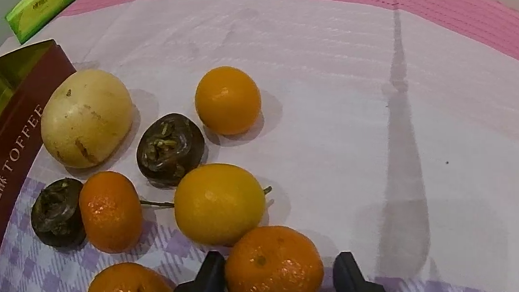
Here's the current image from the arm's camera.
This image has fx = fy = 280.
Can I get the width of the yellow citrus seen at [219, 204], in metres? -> ~0.040 metres
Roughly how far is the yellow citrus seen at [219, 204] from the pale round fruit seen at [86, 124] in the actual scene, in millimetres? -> ~95 millimetres
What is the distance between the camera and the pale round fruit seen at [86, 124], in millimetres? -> ~128 millimetres
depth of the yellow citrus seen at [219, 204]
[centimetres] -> ~11.1 centimetres
